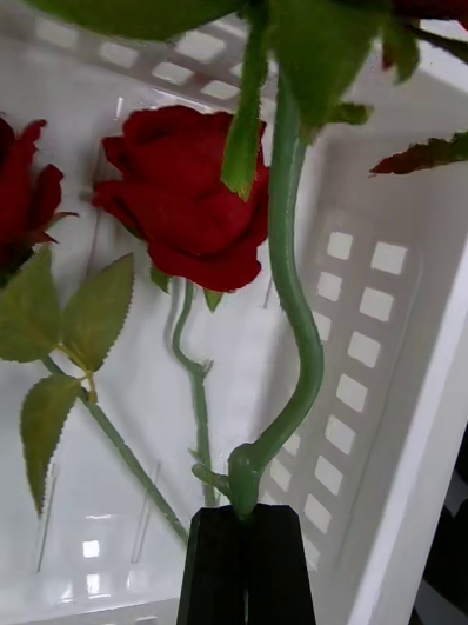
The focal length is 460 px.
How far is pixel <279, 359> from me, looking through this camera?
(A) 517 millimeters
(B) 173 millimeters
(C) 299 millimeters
(C)
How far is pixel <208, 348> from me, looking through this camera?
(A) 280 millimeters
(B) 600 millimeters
(A)
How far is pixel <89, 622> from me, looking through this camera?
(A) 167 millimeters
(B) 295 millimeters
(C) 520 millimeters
(B)
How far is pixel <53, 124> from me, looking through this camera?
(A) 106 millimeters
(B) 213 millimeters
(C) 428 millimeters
(B)
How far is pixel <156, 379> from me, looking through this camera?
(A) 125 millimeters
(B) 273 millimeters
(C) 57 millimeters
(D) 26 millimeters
(B)
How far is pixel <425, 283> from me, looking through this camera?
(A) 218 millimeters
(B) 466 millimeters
(A)
